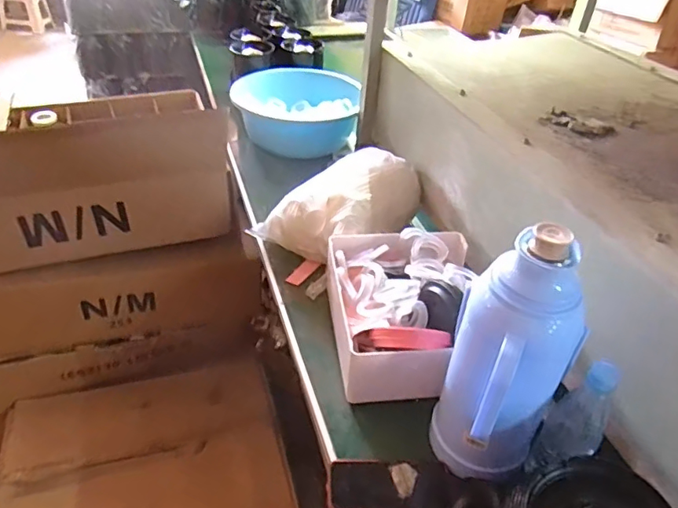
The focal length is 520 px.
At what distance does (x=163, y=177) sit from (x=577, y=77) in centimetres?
90.6

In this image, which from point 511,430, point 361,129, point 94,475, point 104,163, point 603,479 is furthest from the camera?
point 361,129

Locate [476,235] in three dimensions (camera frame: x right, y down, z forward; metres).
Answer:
(0.258, -0.034, 0.982)

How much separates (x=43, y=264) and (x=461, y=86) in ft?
3.15

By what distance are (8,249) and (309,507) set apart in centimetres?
94.6

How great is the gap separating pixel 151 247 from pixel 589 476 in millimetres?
975

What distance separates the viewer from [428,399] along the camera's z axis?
0.83 meters

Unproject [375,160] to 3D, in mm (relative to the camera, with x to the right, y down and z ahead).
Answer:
(77, -201, 1122)

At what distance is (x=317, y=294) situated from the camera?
999mm

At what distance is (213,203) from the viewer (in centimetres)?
119.8

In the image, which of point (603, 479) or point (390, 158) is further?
point (390, 158)

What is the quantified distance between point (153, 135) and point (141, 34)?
1.52 m

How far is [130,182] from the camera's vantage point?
1101 mm

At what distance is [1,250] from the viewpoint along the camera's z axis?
1065 millimetres

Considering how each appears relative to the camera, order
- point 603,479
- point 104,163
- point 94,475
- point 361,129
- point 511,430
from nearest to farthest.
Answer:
point 603,479 → point 511,430 → point 104,163 → point 94,475 → point 361,129

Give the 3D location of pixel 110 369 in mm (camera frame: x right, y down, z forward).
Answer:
(-584, 295, 1316)

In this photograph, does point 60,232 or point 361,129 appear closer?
point 60,232

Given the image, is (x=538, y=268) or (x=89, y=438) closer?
(x=538, y=268)

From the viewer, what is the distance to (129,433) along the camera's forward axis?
131.0 centimetres

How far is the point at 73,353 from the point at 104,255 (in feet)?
0.96

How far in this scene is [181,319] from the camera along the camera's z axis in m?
1.35

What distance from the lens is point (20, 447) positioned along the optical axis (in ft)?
4.04

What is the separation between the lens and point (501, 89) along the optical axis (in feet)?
3.46
